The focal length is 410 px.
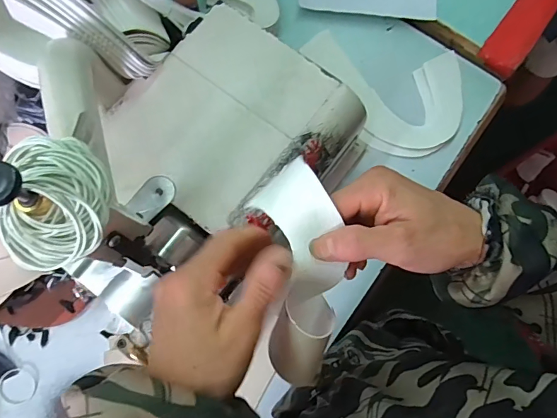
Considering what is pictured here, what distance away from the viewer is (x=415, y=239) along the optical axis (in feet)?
0.82

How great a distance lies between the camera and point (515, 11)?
0.63m

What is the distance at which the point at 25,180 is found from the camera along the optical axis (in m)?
0.23

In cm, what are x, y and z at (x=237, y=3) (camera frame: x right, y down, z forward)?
(-6.2, -31.1, 62.5)

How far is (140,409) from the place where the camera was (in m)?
0.21

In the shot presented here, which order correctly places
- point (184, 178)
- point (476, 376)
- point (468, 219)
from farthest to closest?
1. point (184, 178)
2. point (476, 376)
3. point (468, 219)

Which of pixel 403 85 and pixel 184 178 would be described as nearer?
pixel 184 178

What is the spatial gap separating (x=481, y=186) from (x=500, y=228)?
0.05 meters

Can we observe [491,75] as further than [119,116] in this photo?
Yes

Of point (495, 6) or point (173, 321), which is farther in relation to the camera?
point (495, 6)

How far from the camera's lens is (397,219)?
256 millimetres

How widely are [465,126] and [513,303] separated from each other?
0.36 metres

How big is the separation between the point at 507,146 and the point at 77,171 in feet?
4.18

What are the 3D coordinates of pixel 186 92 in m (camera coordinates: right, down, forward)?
(-0.102, -0.129, 0.460)

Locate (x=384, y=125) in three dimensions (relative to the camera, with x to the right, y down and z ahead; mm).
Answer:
(154, -122, 602)

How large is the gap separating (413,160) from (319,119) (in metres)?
0.21

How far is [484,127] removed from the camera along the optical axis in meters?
0.61

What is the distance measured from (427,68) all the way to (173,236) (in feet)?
1.47

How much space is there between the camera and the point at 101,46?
40.5cm

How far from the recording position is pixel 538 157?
1.25 metres

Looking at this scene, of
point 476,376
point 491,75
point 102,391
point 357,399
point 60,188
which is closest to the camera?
point 102,391

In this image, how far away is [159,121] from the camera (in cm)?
45.6

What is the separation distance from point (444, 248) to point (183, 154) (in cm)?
29.3
